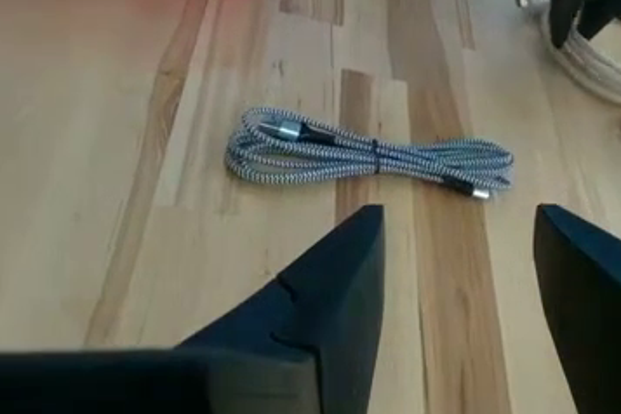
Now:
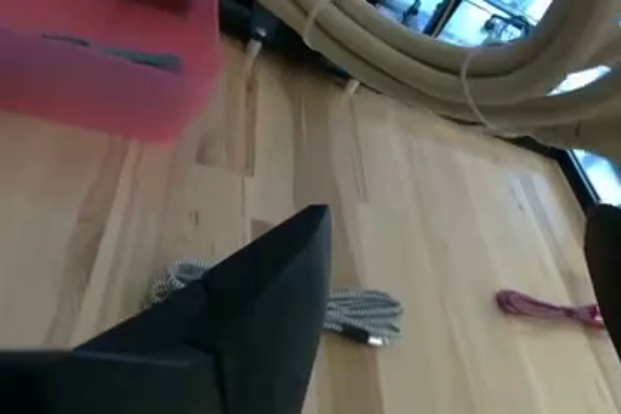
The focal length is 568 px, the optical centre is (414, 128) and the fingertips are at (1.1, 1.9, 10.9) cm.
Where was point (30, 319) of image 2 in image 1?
[113, 176]
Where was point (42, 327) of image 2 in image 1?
[126, 184]
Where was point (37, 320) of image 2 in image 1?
[120, 178]
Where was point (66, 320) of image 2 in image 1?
[149, 176]
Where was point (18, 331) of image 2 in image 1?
[103, 186]
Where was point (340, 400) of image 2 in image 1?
[440, 257]
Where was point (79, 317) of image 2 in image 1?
[161, 173]
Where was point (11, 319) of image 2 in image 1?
[96, 174]
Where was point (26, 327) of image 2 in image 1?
[110, 182]
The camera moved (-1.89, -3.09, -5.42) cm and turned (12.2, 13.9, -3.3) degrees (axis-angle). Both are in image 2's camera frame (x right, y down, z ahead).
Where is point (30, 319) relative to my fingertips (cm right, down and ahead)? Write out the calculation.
In image 1: (113, 176)
Lens distortion: small
Corrected for the turn = (113, 176) rotated by (-12.2, -13.9, 3.3) degrees = (-121, 298)
Disparity in x = -121 - 30 = -151 px
Pixels from centre = -121 - 414 = -535 px
Depth = (focal length * move right - pixels from centre * move ahead) / disparity = (568 * (-1.89) - (-535) * (-5.42)) / (-151) = (-1073.52 - 2899.7) / (-151) = -3973.22 / (-151) = 26.3 cm
Right of the camera ~ -18.1 cm
Down from the camera ~ 8.9 cm
Offset = (right, down, depth) - fingertips = (-18.1, 8.9, 26.3) - (1.1, 1.9, 10.9) = (-19.2, 7.0, 15.4) cm
Between the fingers? no
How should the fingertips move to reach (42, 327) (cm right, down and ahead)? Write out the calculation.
In image 1: (126, 184)
Lens distortion: small
Corrected for the turn = (126, 184) rotated by (-12.2, -13.9, 3.3) degrees = (-105, 308)
Disparity in x = -105 - 42 = -147 px
Pixels from centre = -105 - 414 = -519 px
Depth = (focal length * move right - pixels from centre * move ahead) / disparity = (568 * (-1.89) - (-519) * (-5.42)) / (-147) = (-1073.52 - 2812.98) / (-147) = -3886.5 / (-147) = 26.4 cm
Right of the camera ~ -17.6 cm
Down from the camera ~ 9.4 cm
Offset = (right, down, depth) - fingertips = (-17.6, 9.4, 26.4) - (1.1, 1.9, 10.9) = (-18.7, 7.5, 15.5) cm
Between the fingers? no
